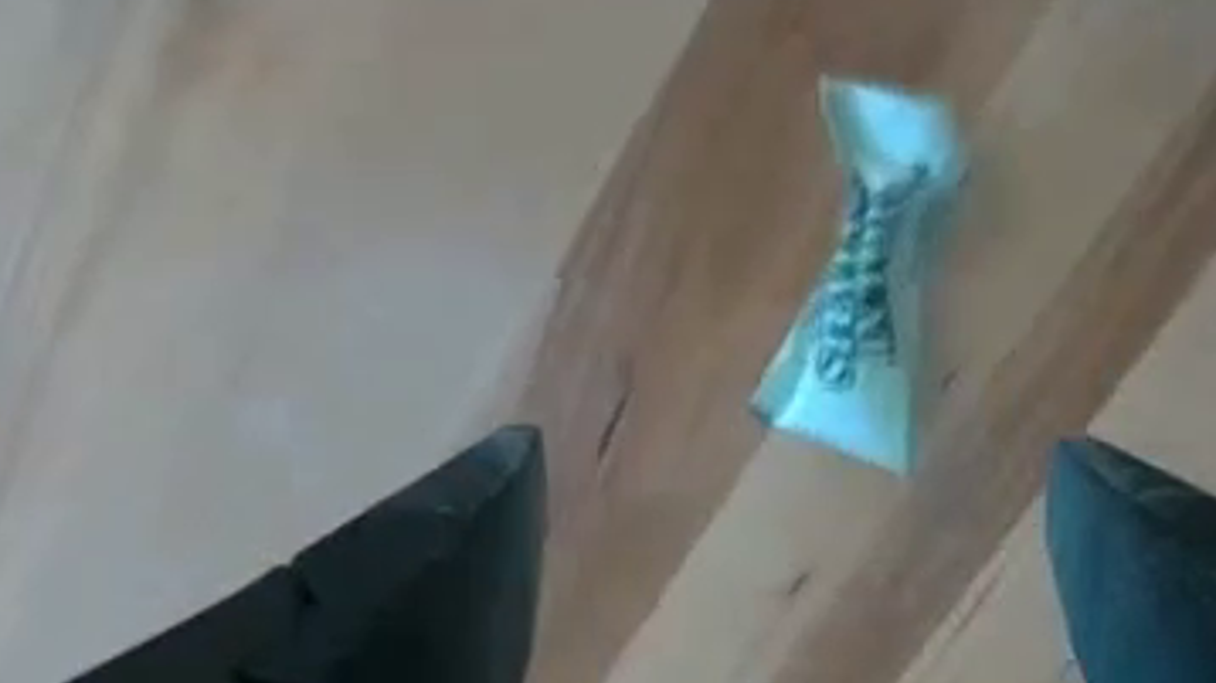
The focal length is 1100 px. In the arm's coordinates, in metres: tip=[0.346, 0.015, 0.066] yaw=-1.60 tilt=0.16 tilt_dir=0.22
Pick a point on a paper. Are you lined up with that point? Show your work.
Paper: at (837, 389)
Where the gripper would land: (796, 340)
Error right in the picture ≈ 0.006 m
Error up in the picture ≈ -0.008 m
Picture right, in the arm's axes = (cos(yaw), sin(yaw)) = (cos(-1.60), sin(-1.60)) = (-0.029, -1.000)
Picture up, in the arm's axes = (-sin(yaw), cos(yaw)) = (1.000, -0.029)
Move = error right × picture right + error up × picture up = 0.006 × (-0.029, -1.000) + (-0.008) × (1.000, -0.029) = (-0.008, -0.006) m
Target = tip + move = (0.346, 0.015) + (-0.008, -0.006) = (0.338, 0.009) m
Distance to move = √((-0.008)² + (-0.006)²) = 0.010 m
Lined up (within 0.02 m)? 0.010 < 0.02, so yes
